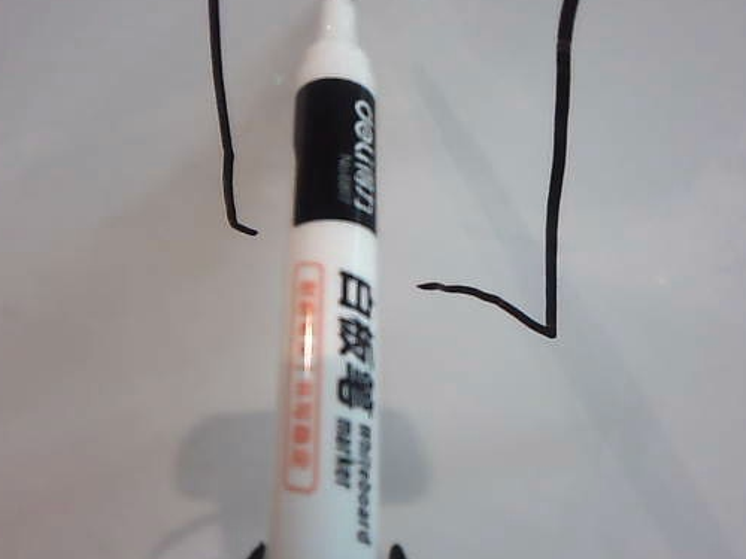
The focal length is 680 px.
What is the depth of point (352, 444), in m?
0.090
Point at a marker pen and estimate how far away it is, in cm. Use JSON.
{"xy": [323, 531], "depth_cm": 8.4}
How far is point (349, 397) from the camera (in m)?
0.092
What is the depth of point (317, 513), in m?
0.085
